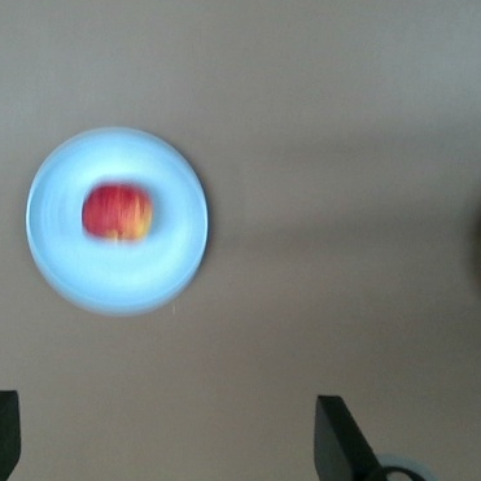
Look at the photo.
Say how the jaws should travel, in their own frame, to arrive at the apple near x=116, y=213. Report lengths in cm. Format: JSON Use signs: + is right and down and forward.
Answer: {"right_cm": -7.1, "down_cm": -5.5, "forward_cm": 32.9}
From the wrist camera view, how far is the blue plate near x=105, y=275 from the fingertips, in cm? Format: JSON
Answer: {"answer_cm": 42.4}
